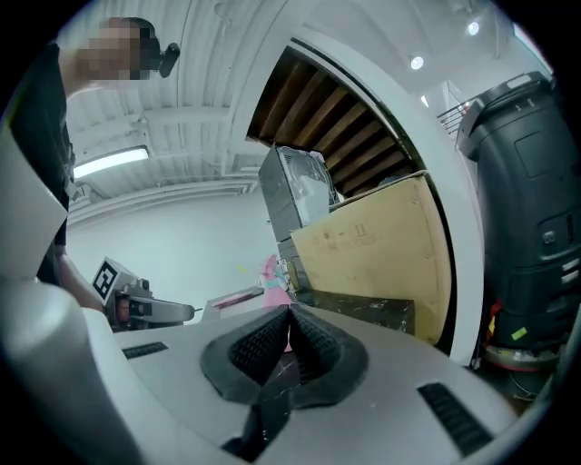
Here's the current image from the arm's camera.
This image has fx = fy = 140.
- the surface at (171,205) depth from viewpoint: 2.19 m
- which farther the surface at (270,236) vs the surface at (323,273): the surface at (270,236)
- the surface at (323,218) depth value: 0.43 m
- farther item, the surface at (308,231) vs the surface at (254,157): the surface at (254,157)
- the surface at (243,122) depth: 1.36 m
